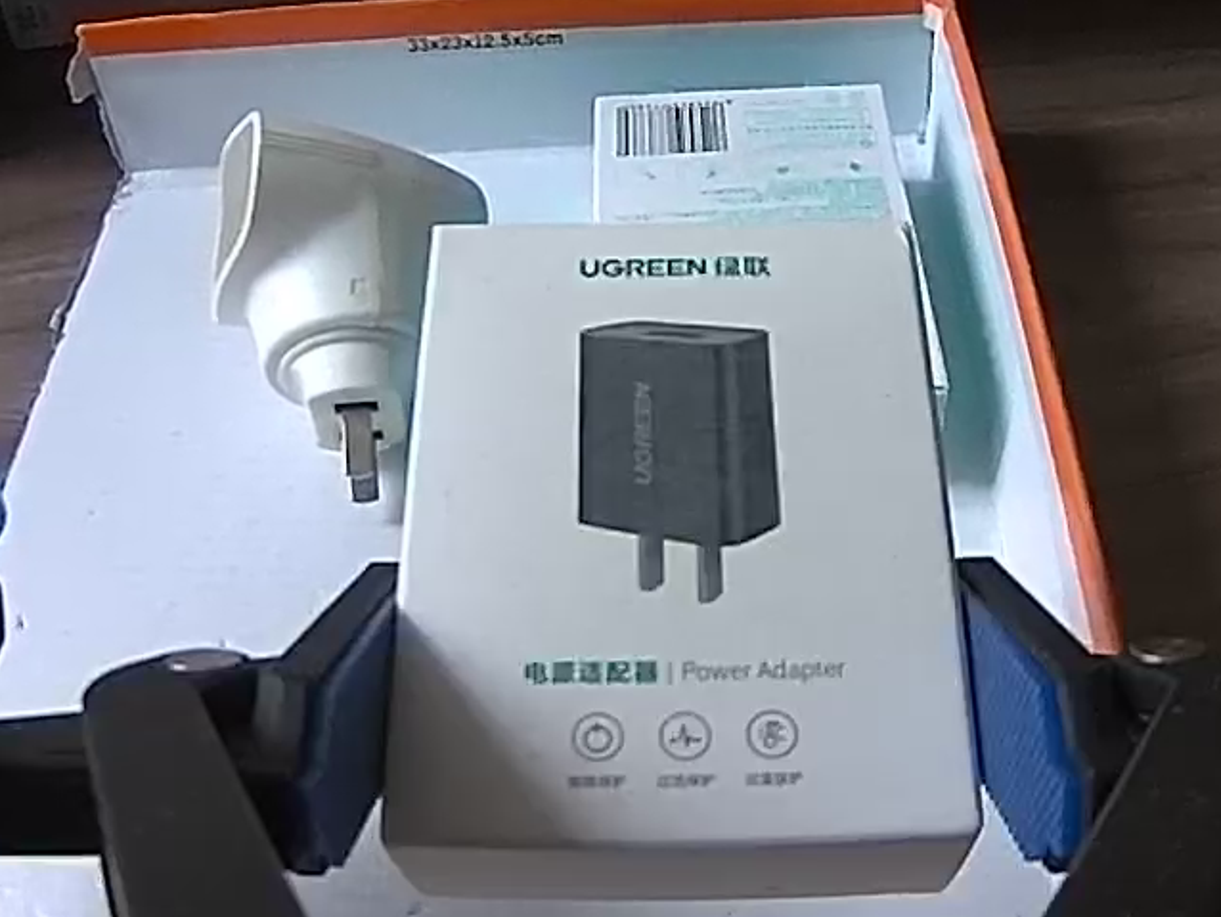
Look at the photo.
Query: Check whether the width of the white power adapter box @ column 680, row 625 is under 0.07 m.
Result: Yes
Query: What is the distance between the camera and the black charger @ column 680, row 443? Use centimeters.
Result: About 13.6 cm
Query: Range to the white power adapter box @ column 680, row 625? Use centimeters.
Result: About 12.4 cm
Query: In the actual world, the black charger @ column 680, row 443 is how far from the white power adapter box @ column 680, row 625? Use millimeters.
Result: About 19 mm
